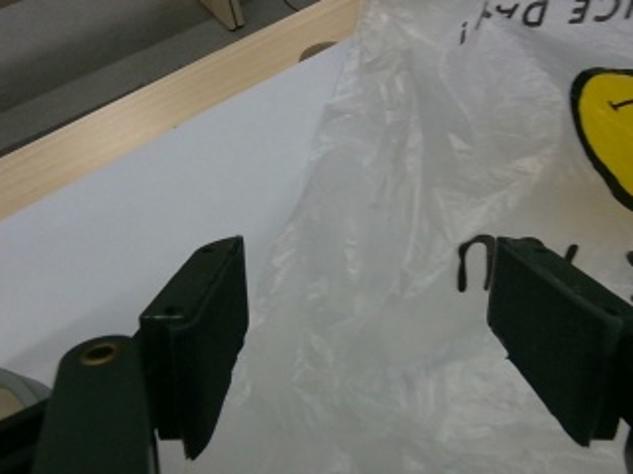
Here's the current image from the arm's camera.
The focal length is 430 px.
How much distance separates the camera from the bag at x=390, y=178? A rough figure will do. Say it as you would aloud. Two hundred seventy-four millimetres
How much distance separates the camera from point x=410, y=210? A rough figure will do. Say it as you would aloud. Two hundred fifty-nine millimetres
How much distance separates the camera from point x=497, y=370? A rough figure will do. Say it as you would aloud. Two hundred five millimetres
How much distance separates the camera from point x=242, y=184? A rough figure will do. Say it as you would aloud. Two hundred ninety-three millimetres
